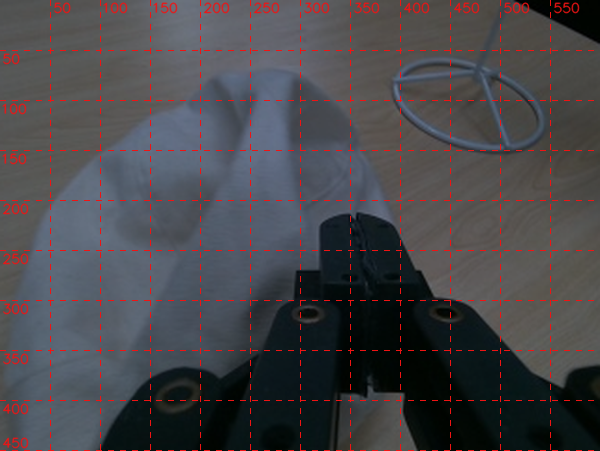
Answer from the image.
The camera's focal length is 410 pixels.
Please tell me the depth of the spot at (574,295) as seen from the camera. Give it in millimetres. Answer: 239 mm
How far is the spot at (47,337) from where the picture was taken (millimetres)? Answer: 184 mm
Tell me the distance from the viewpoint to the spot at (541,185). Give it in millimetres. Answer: 300 mm
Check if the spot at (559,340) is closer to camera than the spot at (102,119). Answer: Yes
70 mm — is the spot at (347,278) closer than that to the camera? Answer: No
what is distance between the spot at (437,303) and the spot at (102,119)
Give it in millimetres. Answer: 301 mm
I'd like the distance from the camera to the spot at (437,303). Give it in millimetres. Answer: 74 mm
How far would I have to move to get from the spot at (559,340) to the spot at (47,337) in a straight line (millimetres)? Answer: 259 mm
